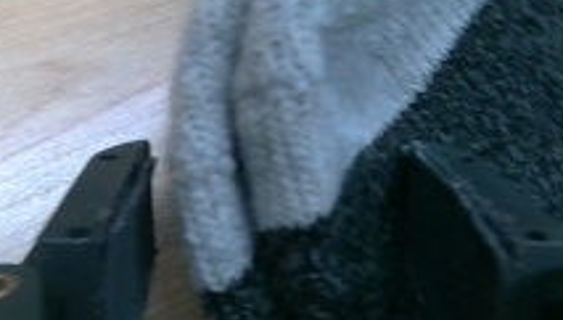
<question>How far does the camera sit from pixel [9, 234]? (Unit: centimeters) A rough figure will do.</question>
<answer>Maybe 12 centimeters.</answer>
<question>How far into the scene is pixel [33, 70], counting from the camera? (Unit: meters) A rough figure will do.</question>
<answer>About 0.14 meters from the camera.</answer>
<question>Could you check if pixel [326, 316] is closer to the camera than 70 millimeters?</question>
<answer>Nope</answer>
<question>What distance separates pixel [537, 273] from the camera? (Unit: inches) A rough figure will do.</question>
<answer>About 3 inches.</answer>
